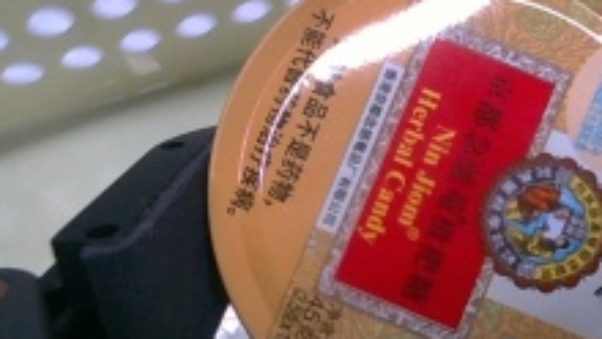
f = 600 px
Find the depth of pixel x=318, y=179. Report lengths in inches. Leave out the unit.

2.8

Report the depth value at pixel x=217, y=146. Report lengths in inches. Leave out the unit.

2.9

Depth to pixel x=124, y=313, please. Report lengths in inches. Leave out the unit.

2.9

Which has more distance from the camera: pixel x=25, y=222 or pixel x=491, y=118?

pixel x=25, y=222

